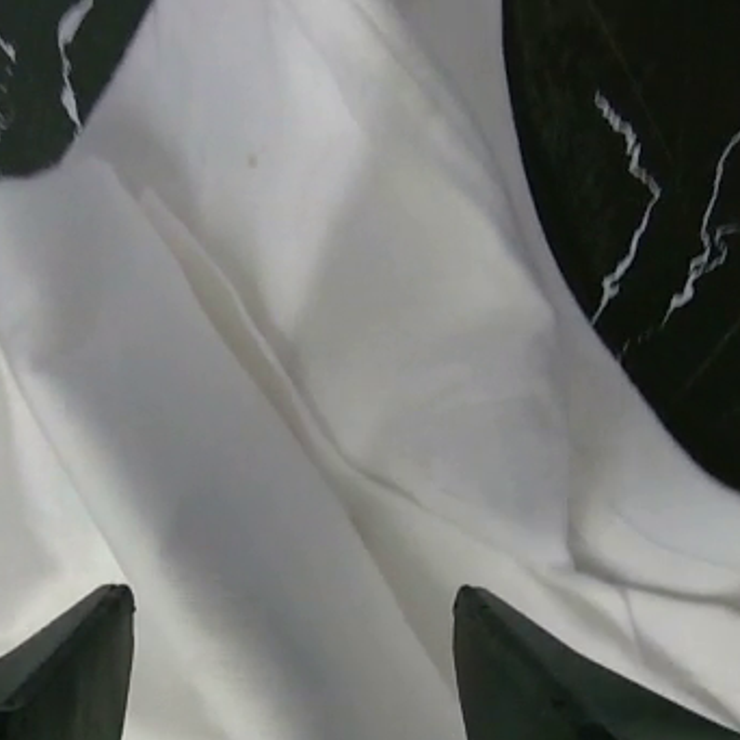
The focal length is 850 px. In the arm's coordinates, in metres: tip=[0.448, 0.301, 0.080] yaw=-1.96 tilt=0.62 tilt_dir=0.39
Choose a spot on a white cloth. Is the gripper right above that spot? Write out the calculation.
White cloth: pixel (271, 371)
Spot straight below the gripper: (384, 498)
Offset right in the picture ≈ -0.029 m
Offset up in the picture ≈ 0.025 m
Picture right, in the arm's axes = (cos(yaw), sin(yaw)) = (cos(-1.96), sin(-1.96)) = (-0.379, -0.925)
Picture up, in the arm's axes = (-sin(yaw), cos(yaw)) = (0.925, -0.379)
Move = offset right * picture right + offset up * picture up = -0.029 * (-0.379, -0.925) + 0.025 * (0.925, -0.379) = (0.034, 0.017) m
Target = tip + move = (0.448, 0.301) + (0.034, 0.017) = (0.482, 0.318) m
Distance to move = sqrt(0.034^2 + 0.017^2) = 0.038 m
Lined up (within 0.02 m)? 0.038 >= 0.02, so no
